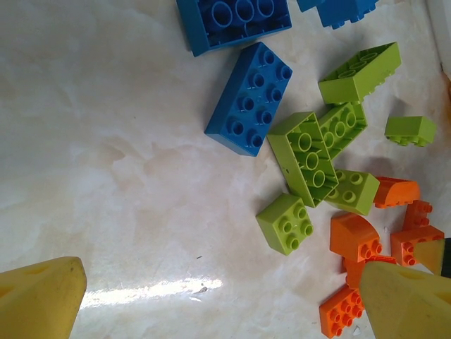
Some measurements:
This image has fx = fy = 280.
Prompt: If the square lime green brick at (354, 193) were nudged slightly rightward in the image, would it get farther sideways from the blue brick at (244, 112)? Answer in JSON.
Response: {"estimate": "yes"}

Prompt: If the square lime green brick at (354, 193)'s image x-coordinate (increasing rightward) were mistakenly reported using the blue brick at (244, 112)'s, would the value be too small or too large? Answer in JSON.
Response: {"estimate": "too small"}

